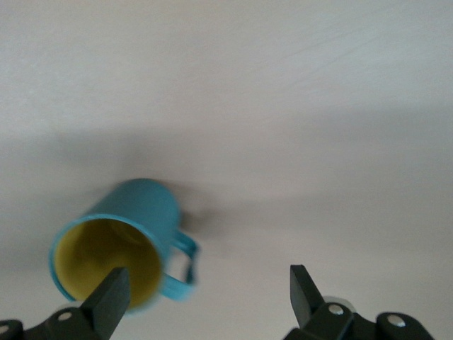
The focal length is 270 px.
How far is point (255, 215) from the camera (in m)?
0.296
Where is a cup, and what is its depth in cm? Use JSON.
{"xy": [98, 244], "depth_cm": 24.0}
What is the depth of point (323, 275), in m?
0.316
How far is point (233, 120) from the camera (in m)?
0.269
